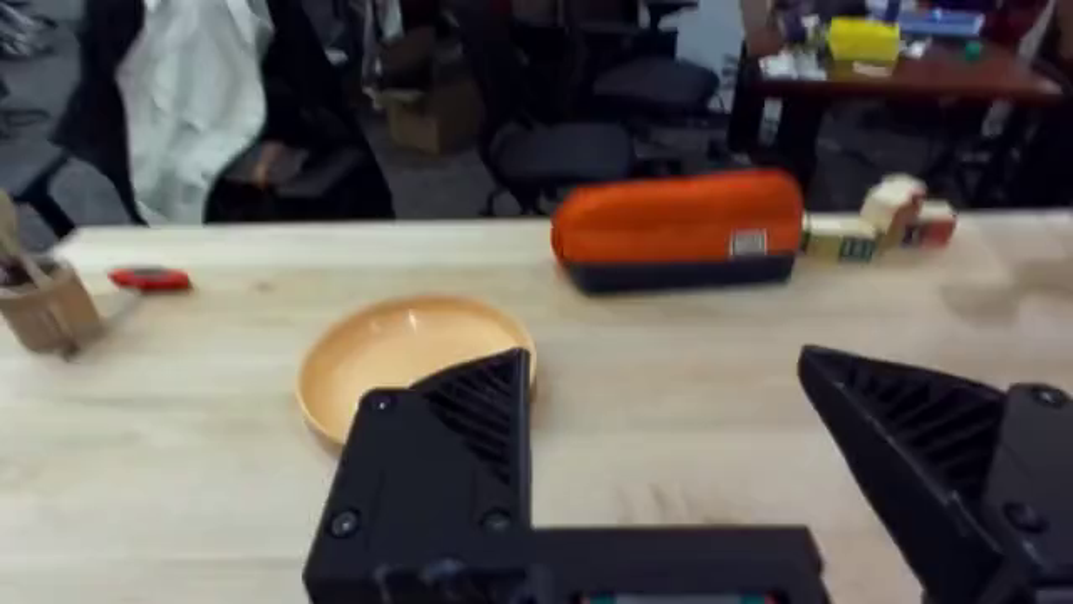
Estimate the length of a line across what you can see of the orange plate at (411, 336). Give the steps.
Actual size ≈ 17.9 cm
Opposite edges: (296, 394), (518, 322)
Size in the image = √((518 − 296)² + (394 − 322)²) = 233 px
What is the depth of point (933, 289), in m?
0.57
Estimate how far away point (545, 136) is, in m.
2.14
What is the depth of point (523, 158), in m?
2.00
